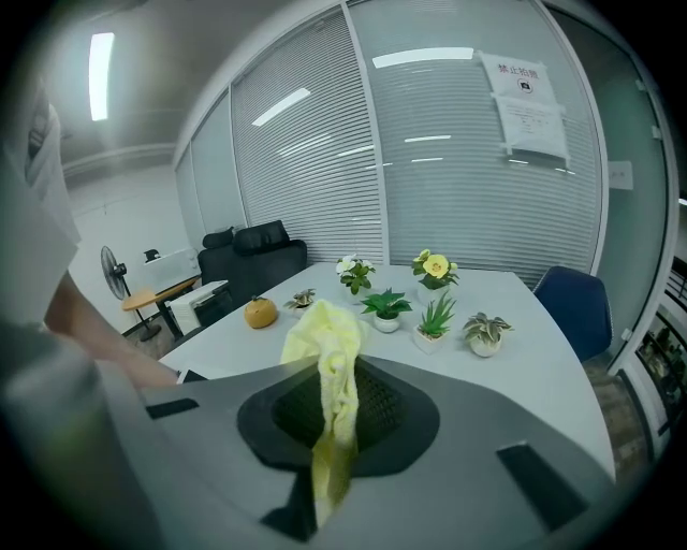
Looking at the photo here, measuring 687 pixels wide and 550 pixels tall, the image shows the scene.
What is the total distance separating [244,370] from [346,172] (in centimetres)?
85.2

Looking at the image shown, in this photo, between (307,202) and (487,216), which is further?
(307,202)

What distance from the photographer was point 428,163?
0.547m

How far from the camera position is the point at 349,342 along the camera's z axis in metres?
0.102

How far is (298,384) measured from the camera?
0.069 metres

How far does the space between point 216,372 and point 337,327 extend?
1.266 ft

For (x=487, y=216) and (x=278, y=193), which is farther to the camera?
(x=278, y=193)

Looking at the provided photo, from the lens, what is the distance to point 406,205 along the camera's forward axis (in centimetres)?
66.2

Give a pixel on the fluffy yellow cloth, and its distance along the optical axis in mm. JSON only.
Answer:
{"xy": [327, 365], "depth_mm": 91}

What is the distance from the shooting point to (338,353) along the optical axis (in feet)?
0.311

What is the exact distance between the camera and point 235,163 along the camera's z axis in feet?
3.323

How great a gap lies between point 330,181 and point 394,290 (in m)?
0.626

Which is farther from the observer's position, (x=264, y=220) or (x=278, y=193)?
(x=264, y=220)

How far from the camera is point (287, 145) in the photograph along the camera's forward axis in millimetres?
784

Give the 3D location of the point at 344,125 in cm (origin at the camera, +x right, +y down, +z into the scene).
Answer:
(1.3, -70.6, 61.5)

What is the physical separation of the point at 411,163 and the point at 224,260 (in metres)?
1.393

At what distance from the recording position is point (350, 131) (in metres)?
0.618

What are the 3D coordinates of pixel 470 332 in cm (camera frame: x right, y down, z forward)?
(24.2, 11.2, 24.5)
